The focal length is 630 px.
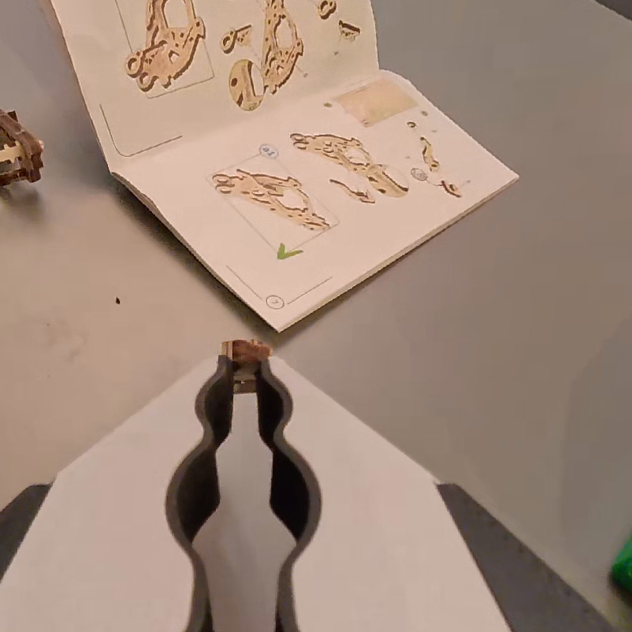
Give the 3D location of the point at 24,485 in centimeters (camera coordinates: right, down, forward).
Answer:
(-8.0, 4.6, 15.9)

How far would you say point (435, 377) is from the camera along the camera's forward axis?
8.96 inches

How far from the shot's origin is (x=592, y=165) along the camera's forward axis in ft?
1.137

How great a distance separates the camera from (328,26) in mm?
313

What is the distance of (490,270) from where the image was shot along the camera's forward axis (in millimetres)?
273

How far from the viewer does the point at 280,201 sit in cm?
25.4

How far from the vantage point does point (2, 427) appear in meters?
0.166

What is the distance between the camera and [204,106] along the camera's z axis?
0.267 metres

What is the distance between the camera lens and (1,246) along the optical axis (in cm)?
20.6

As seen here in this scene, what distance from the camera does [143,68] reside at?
246mm
